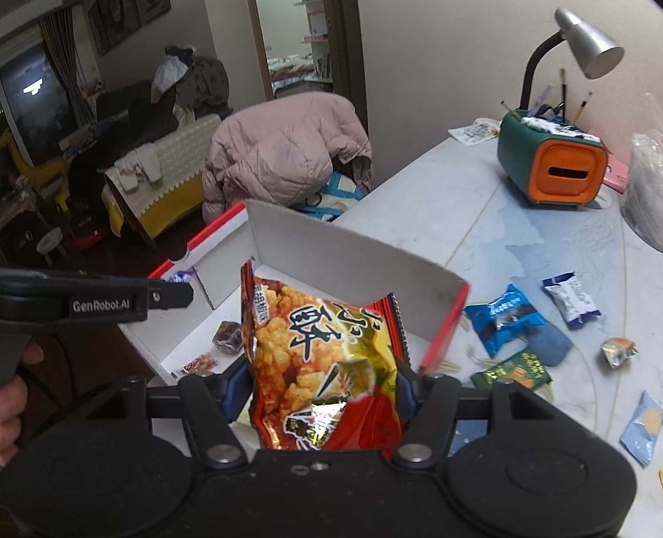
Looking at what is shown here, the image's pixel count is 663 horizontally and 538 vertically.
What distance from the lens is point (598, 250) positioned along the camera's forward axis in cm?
41.3

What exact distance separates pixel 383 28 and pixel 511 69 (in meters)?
0.466

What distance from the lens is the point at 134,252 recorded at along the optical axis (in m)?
1.662

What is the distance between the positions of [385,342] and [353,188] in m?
0.995

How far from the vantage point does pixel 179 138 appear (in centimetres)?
147.7

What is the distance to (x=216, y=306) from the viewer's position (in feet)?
1.314

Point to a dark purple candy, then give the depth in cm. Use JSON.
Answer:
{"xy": [228, 336], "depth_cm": 33.7}

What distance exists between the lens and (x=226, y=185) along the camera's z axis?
99.3cm

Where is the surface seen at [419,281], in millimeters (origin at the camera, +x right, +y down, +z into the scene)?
(82, 11, 296)

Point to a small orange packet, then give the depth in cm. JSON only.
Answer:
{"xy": [196, 364], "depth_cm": 32.3}

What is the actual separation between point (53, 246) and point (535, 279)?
275.9cm

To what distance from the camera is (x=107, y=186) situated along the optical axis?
1500 millimetres

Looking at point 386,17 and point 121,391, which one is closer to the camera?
point 121,391

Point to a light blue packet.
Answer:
[643,428]

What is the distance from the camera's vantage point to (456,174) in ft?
1.939

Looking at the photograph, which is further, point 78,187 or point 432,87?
point 78,187

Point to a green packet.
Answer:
(517, 373)

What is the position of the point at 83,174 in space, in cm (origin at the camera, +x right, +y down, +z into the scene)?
(-164.7, -65.8, 162.9)

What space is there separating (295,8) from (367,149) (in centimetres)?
284.1

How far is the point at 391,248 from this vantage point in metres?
0.296

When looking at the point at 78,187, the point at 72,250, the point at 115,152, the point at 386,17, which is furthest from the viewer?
the point at 72,250
